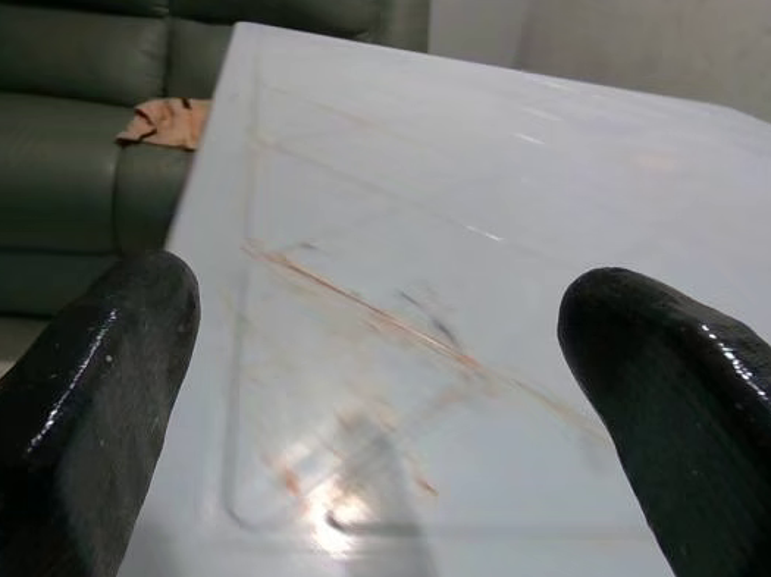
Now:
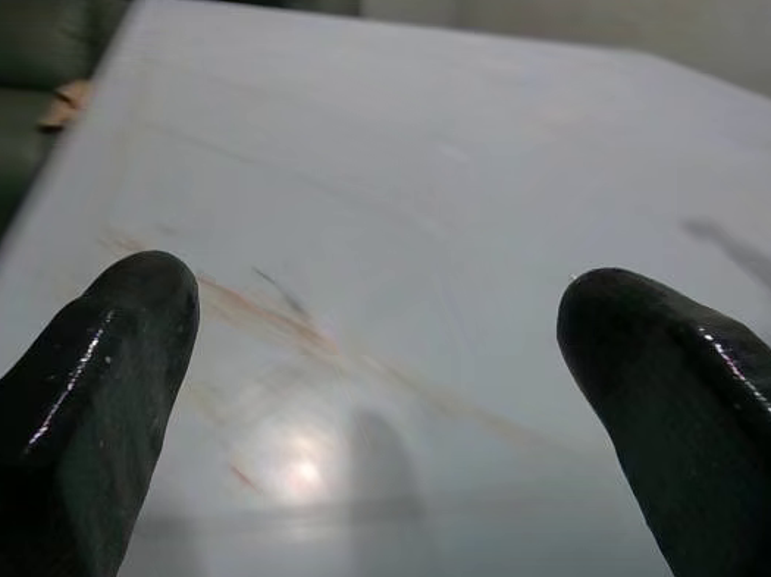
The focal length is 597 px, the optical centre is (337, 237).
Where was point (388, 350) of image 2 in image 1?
[536, 378]
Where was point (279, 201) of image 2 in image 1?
[405, 228]
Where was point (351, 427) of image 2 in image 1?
[517, 448]
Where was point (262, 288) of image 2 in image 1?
[407, 309]
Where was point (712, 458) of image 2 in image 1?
on the gripper
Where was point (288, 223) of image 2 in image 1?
[418, 250]
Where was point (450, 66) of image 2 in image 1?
[534, 108]
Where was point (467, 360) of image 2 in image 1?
hidden
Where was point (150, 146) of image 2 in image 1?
[275, 166]
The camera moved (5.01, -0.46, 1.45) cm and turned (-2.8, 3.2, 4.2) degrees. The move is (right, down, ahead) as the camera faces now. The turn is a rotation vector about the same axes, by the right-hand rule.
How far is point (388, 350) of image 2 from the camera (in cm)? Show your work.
In image 1: (536, 378)
Lens distortion: small
Without the rotation = (536, 378) rotated by (2.8, -3.2, -4.2) degrees = (506, 332)
Shift in x = 506 − 388 = 118 px
Pixels from centre = 506 − 337 = 169 px
Depth = (focal length × move right − pixels from centre × move ahead) ÷ shift = (597 × 5.01 − 169 × 1.45) ÷ 118 = (2990.97 − 245.05) ÷ 118 = 2745.92 ÷ 118 = 23.3 cm
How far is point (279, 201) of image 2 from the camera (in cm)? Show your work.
In image 1: (405, 228)
Lens distortion: small
Without the rotation = (405, 228) rotated by (2.8, -3.2, -4.2) degrees = (370, 195)
Shift in x = 370 − 279 = 91 px
Pixels from centre = 370 − 337 = 33 px
Depth = (focal length × move right − pixels from centre × move ahead) ÷ shift = (597 × 5.01 − 33 × 1.45) ÷ 91 = (2990.97 − 47.85) ÷ 91 = 2943.12 ÷ 91 = 32.3 cm
